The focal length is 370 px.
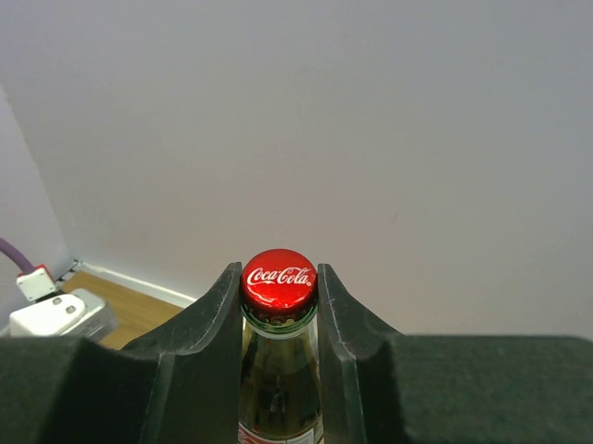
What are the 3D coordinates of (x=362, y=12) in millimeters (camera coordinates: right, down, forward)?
(69, -220, 385)

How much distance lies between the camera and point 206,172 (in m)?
0.574

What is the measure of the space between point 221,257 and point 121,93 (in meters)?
0.314

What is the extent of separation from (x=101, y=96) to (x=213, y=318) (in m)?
0.576

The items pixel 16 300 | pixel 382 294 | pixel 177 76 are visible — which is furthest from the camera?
pixel 16 300

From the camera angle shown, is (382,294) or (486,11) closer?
(486,11)

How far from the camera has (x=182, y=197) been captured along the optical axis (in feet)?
2.041

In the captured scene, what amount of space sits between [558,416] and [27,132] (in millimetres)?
808

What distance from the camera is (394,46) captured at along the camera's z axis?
39.4 centimetres

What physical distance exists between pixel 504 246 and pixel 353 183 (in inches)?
8.55

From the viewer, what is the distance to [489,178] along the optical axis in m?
0.442

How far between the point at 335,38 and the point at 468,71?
147 millimetres

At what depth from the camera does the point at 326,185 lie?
20.47 inches

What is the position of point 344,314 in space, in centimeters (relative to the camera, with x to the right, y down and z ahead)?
(1.2, 2.3, 9.1)

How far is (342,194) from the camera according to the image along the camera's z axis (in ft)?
1.707

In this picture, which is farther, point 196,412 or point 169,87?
point 169,87

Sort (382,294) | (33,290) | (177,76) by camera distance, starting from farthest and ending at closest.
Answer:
(382,294)
(177,76)
(33,290)

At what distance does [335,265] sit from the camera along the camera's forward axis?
60.2 centimetres

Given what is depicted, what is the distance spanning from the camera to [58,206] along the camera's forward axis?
0.745m

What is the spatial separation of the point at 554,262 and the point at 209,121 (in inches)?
19.79

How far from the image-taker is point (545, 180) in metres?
0.423

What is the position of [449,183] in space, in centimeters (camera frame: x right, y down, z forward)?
(19.2, -4.8, 46.1)

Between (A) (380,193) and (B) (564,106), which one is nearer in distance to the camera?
(B) (564,106)
